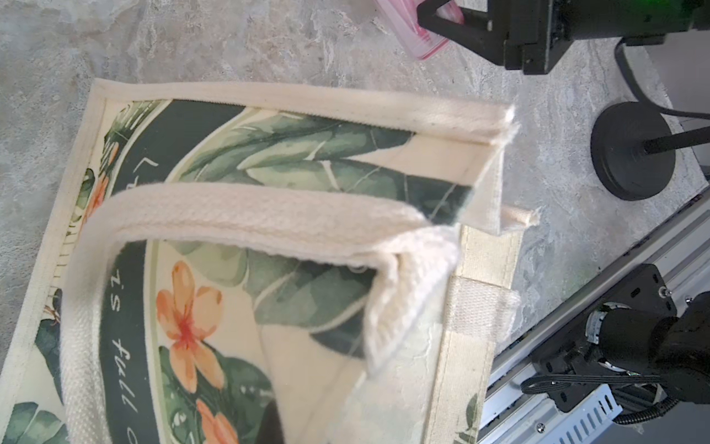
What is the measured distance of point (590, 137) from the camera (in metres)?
0.517

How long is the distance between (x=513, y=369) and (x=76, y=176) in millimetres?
488

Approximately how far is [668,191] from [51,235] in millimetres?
728

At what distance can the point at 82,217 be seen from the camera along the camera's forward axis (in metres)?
0.286

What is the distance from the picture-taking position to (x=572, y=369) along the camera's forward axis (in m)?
0.459

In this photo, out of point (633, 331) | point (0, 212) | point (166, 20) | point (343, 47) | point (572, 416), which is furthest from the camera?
point (572, 416)

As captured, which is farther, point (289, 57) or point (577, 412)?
point (577, 412)

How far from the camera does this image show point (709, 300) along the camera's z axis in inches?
15.65

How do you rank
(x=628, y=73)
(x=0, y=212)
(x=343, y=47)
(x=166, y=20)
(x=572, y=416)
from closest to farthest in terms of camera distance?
(x=0, y=212)
(x=166, y=20)
(x=343, y=47)
(x=572, y=416)
(x=628, y=73)

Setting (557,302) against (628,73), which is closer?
(557,302)

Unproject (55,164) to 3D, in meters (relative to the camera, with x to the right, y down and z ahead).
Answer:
(-0.262, -0.047, 0.283)

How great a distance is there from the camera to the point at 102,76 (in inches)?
11.68

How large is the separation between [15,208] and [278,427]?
0.340 m

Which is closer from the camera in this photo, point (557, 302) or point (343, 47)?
point (343, 47)

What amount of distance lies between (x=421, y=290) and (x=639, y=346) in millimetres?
444

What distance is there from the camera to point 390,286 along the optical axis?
0.076 m

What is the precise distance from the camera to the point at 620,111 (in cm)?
52.2

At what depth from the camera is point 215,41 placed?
0.335 meters

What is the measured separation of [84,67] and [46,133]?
0.065m

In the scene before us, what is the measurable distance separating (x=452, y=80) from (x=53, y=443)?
0.506 metres

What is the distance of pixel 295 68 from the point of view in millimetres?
366

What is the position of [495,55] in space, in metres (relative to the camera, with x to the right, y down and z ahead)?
(0.098, -0.112, 0.279)

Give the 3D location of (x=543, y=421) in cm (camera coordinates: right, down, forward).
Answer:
(20.3, 20.6, 46.5)
